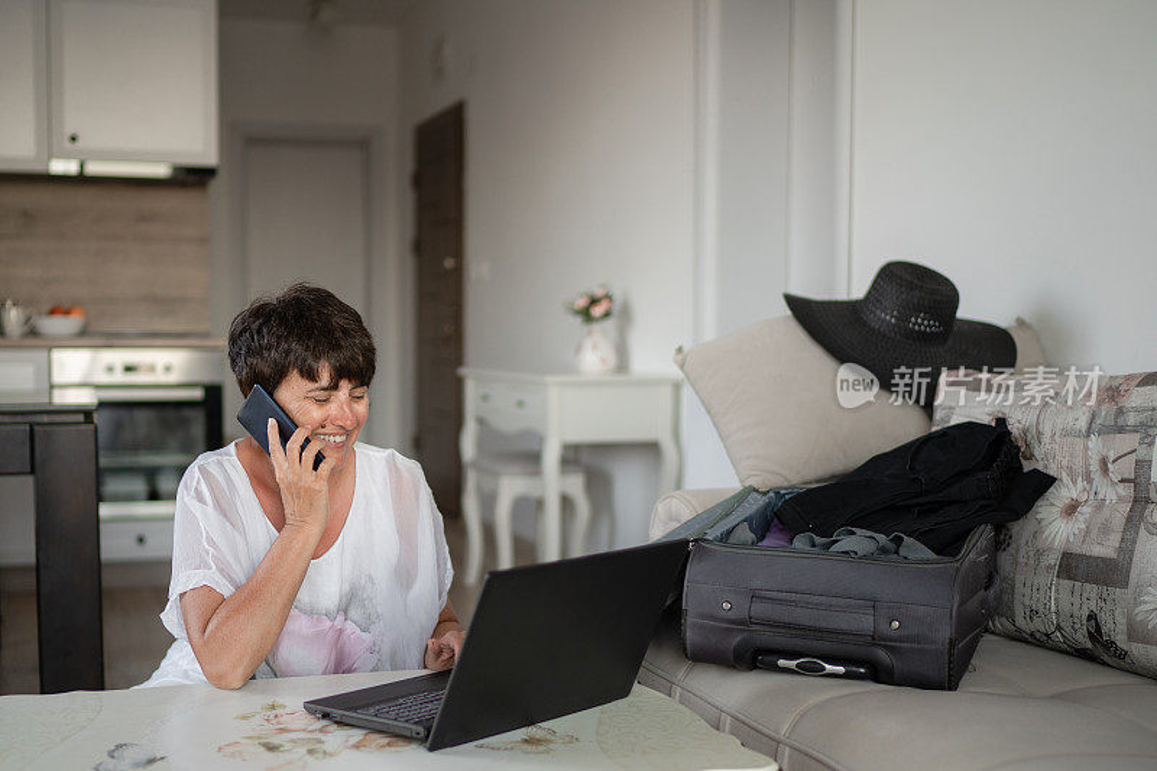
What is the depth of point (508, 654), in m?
1.069
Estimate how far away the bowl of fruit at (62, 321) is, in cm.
473.0
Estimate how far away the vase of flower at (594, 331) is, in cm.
421.9
